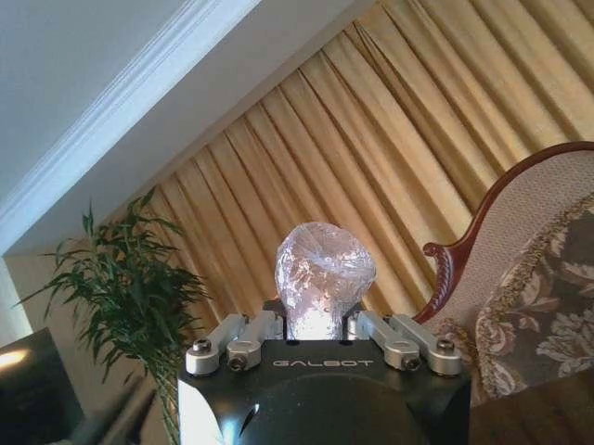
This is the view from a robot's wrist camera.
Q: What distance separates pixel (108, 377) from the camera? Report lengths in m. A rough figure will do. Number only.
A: 2.5
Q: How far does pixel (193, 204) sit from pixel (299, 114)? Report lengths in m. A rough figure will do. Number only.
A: 1.0
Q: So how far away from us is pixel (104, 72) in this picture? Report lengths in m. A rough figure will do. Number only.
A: 1.9
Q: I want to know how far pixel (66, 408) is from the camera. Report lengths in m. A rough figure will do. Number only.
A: 2.1
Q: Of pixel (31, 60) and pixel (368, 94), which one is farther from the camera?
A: pixel (368, 94)
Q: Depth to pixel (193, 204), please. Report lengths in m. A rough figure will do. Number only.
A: 2.8
